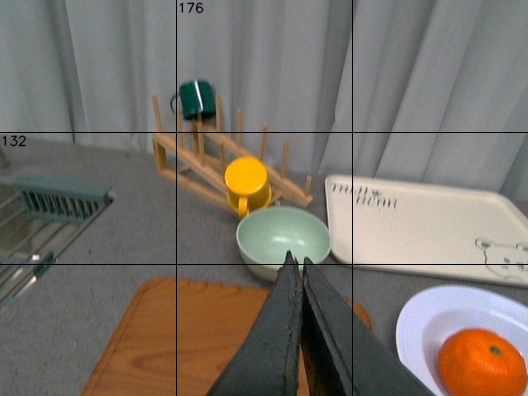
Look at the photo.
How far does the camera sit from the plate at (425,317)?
~40.6cm.

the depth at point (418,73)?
~59.9cm.

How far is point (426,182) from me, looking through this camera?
~73.0cm.

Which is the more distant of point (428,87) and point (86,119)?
Point (86,119).

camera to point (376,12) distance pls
~56.0cm.

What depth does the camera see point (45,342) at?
~37.9cm.

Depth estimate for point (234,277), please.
~47.7cm.

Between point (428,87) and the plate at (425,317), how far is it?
~42.7cm.

